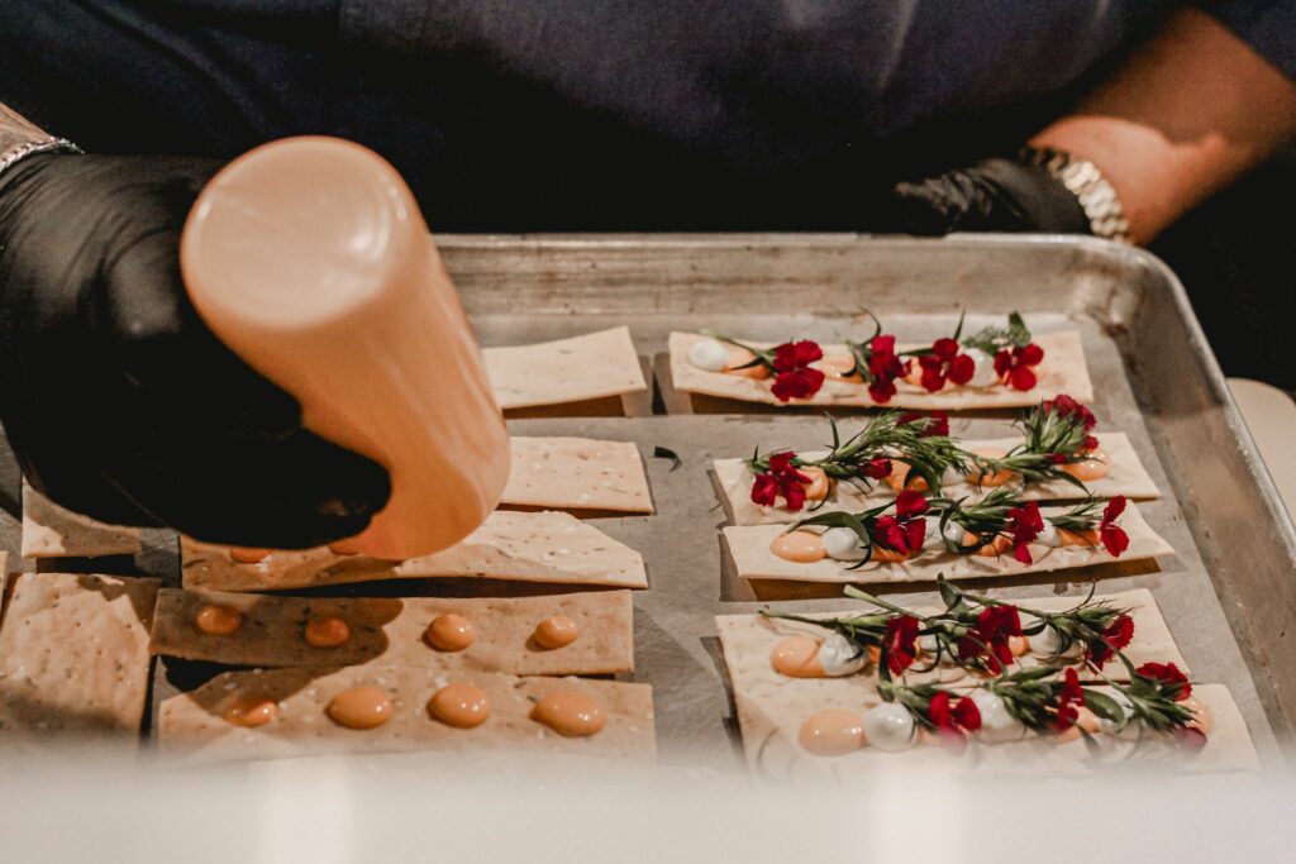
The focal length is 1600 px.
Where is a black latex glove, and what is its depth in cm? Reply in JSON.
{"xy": [987, 203], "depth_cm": 71.1}
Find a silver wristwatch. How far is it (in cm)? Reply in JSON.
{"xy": [1084, 191], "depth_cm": 71.6}
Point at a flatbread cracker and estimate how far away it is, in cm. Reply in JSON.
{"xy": [1032, 754], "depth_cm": 54.9}
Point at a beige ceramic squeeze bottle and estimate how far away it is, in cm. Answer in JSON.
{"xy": [356, 328], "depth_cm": 39.6}
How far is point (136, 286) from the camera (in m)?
0.457
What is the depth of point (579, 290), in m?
0.697
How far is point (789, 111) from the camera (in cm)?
66.8
